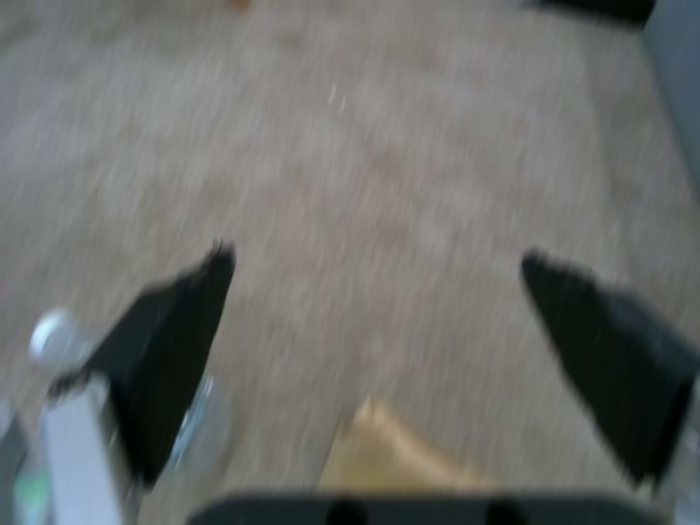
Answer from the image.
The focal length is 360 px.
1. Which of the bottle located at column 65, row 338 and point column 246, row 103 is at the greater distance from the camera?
Point column 246, row 103
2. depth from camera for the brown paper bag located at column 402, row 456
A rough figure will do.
26 centimeters
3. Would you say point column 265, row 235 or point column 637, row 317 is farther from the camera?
Point column 265, row 235
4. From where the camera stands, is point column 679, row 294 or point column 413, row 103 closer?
Point column 679, row 294
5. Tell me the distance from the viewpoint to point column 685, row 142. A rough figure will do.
55 centimeters
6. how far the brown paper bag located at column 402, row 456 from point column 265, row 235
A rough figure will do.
24 centimeters
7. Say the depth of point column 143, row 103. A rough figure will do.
53 centimeters
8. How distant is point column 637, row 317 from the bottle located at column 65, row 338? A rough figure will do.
38 centimeters
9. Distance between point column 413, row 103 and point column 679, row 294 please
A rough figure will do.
39 centimeters
